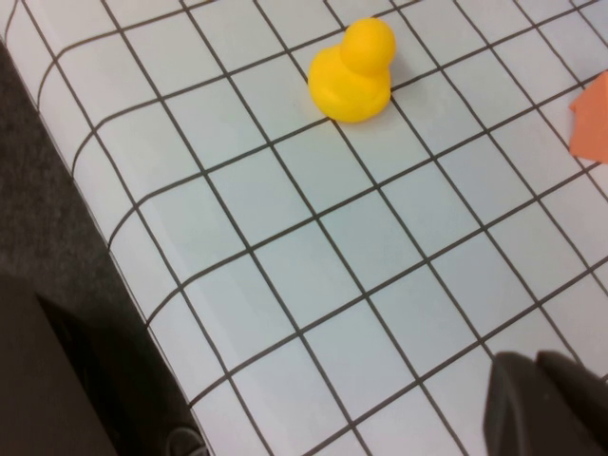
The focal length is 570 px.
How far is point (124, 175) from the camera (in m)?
0.30
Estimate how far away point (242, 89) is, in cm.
32.3
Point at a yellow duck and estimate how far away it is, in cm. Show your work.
Location: (349, 76)
Edges: (345, 120), (357, 20)
Span in the image = sqrt((357 - 345)^2 + (120 - 20)^2) = 101 px
Actual span: about 5.1 cm
Depth = focal length * actual span / span in the image = 570 * 5.1 / 101 = 28.8 cm
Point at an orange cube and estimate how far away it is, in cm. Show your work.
Location: (590, 138)
Edges: (589, 85), (589, 159)
Span in the image = 159 - 85 = 74 px
Actual span: about 4.0 cm
Depth = focal length * actual span / span in the image = 570 * 4.0 / 74 = 30.8 cm
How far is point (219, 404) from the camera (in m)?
0.26
